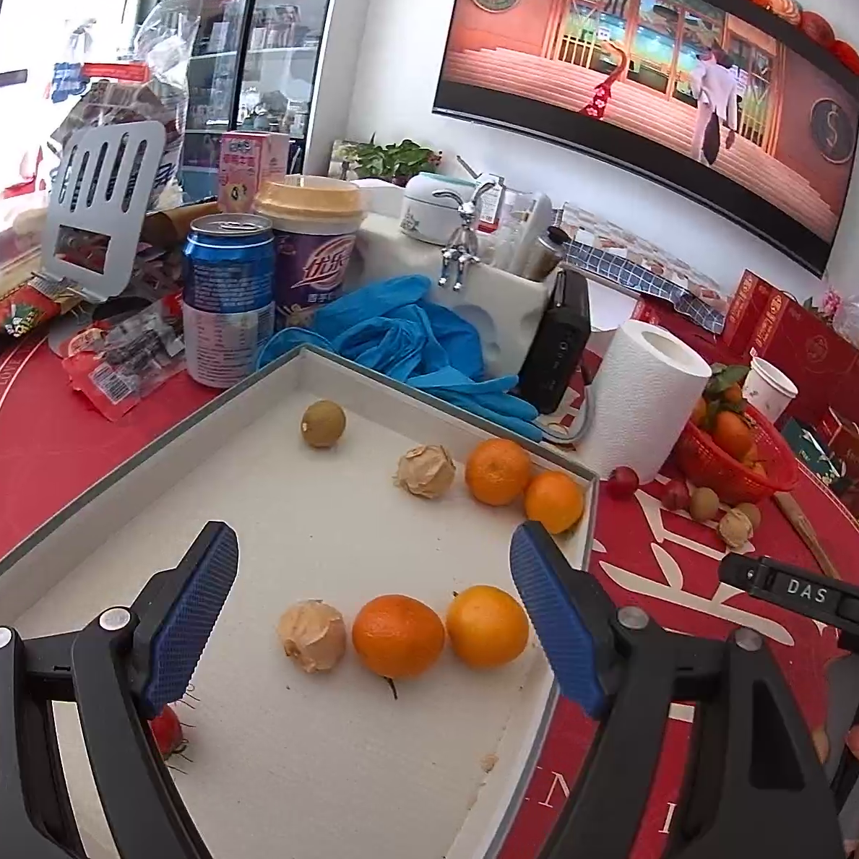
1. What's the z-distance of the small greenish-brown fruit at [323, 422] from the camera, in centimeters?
25.6 cm.
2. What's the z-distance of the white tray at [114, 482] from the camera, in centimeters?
17.8 cm.
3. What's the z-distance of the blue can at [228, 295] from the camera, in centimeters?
24.9 cm.
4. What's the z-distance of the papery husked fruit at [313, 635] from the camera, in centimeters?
14.5 cm.
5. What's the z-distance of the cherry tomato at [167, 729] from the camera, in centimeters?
11.2 cm.
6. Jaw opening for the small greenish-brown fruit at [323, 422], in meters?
0.027 m.
